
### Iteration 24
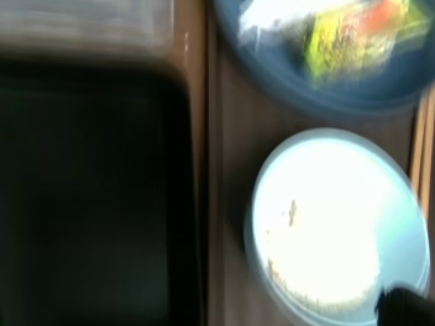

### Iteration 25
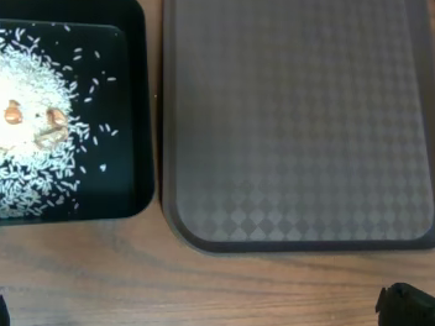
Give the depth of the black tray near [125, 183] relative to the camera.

13.1 inches.

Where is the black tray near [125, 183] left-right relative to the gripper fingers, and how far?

Left by 2.1 inches.

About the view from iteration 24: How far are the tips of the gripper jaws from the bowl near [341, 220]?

8.7 inches.

